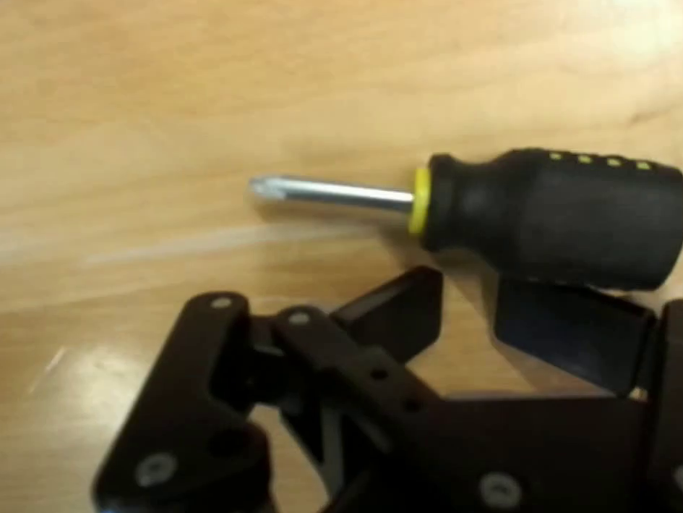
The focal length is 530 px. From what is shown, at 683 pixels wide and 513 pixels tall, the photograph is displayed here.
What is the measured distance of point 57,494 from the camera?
19.6cm

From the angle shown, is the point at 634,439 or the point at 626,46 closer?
the point at 634,439

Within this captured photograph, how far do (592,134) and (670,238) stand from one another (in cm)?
4.4

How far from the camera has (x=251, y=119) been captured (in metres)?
0.16

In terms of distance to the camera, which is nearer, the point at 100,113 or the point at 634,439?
the point at 634,439

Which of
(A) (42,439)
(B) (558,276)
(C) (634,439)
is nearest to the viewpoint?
(C) (634,439)

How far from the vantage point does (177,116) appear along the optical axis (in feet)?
0.54

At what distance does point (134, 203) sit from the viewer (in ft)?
0.56

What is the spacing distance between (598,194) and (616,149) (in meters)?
0.04

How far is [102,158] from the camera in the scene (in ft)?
0.55

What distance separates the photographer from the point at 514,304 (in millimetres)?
149

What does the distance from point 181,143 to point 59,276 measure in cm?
6.0

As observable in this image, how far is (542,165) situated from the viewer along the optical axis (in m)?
0.12

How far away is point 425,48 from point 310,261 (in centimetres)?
7.2

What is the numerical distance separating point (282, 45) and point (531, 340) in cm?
11.1

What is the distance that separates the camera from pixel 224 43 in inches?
6.18

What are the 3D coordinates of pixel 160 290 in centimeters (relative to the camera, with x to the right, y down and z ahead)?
(-5.8, 1.1, 17.6)

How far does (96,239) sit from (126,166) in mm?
26

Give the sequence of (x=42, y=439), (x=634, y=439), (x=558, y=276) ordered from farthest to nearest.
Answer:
(x=42, y=439), (x=558, y=276), (x=634, y=439)

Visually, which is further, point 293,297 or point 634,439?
point 293,297

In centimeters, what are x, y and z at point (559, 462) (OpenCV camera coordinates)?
(3.2, 3.1, 7.7)

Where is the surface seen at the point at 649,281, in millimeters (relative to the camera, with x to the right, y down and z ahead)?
(76, 6, 125)

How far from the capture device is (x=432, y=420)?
0.260 feet
